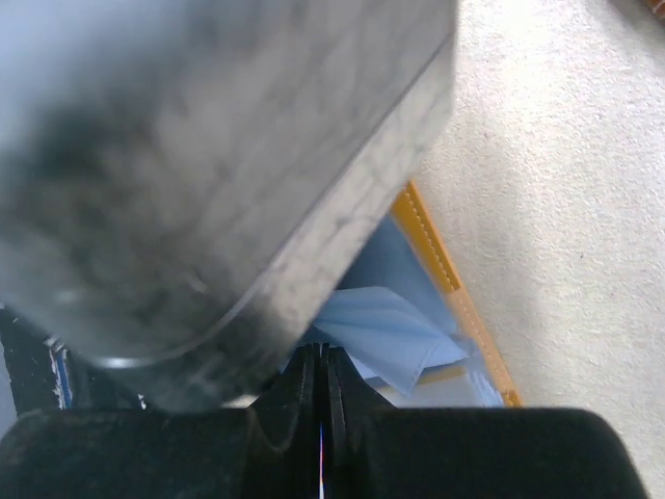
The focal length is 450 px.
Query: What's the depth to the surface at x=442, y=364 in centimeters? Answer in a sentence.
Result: The surface at x=442, y=364 has a depth from the camera of 16.4 centimetres.
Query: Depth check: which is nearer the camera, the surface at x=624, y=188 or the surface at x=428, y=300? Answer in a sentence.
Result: Checking the surface at x=624, y=188 against the surface at x=428, y=300, the one with less depth is the surface at x=624, y=188.
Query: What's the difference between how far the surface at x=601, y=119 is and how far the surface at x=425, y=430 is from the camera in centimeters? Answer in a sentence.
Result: How much farther the surface at x=601, y=119 is than the surface at x=425, y=430 from the camera: 10.9 centimetres.
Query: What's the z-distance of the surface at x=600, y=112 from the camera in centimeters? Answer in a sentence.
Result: The distance between the lens and the surface at x=600, y=112 is 14.2 centimetres.
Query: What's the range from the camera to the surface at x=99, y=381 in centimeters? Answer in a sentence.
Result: The camera is separated from the surface at x=99, y=381 by 25.5 centimetres.
